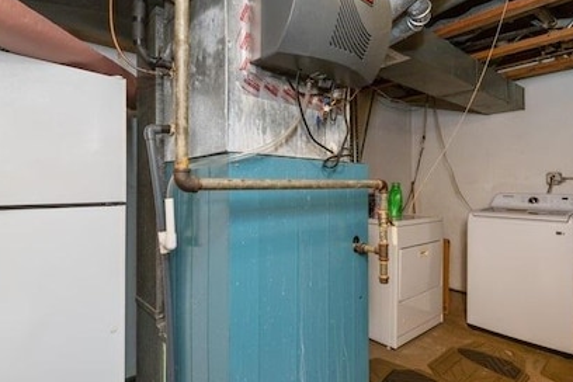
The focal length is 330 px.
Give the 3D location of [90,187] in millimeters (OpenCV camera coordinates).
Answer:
(-751, -1, 1310)

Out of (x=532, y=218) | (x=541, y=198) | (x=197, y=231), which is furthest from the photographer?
(x=541, y=198)

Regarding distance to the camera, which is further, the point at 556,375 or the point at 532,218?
the point at 532,218

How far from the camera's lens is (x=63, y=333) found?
1.21 meters

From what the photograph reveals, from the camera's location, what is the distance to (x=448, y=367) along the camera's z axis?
7.33ft

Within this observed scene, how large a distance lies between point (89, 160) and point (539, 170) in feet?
12.0

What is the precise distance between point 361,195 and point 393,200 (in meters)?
1.40

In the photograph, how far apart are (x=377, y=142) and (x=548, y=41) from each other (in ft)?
5.27

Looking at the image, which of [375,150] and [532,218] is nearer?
[532,218]

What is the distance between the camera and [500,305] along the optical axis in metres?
2.65

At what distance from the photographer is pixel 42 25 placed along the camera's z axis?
1096 mm

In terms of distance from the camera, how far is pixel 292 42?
1031mm

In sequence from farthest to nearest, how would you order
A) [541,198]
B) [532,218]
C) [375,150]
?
1. [375,150]
2. [541,198]
3. [532,218]

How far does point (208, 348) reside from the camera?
108 cm

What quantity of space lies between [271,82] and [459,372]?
2.28 m

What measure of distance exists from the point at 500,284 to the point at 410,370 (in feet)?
3.64

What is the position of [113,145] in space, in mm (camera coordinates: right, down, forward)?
(-686, -168, 1374)

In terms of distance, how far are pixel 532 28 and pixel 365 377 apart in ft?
8.21

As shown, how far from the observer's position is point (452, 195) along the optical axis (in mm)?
3737

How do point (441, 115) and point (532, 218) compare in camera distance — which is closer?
point (532, 218)

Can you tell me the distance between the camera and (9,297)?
44.3 inches

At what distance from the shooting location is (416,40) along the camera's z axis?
2.04 m

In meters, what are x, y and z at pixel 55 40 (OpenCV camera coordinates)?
(-0.75, -0.48, 1.18)
